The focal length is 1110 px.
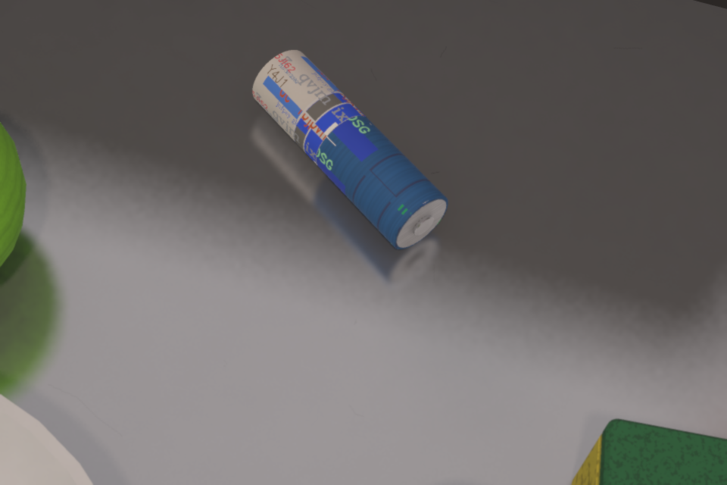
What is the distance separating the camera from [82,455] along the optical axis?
28.9 cm

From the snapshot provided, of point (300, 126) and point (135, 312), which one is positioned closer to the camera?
point (135, 312)

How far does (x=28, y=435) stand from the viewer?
254 mm

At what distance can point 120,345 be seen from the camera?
1.008ft

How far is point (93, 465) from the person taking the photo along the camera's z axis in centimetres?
28.8

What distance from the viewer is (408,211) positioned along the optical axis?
1.035 ft

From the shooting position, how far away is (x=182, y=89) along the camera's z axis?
14.15 inches

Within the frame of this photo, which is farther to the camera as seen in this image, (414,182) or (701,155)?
(701,155)

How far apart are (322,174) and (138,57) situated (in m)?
0.076

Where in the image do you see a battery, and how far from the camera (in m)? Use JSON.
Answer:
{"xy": [350, 149], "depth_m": 0.326}

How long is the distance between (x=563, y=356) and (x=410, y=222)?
0.058m

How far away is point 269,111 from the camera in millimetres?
345

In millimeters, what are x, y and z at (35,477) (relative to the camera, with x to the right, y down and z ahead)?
(-76, 54, 256)

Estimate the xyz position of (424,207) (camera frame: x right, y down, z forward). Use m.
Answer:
(0.017, -0.010, 0.317)

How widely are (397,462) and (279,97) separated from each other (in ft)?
0.384

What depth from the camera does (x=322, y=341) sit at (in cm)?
31.3

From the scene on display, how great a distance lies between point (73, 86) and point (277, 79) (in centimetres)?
6.9
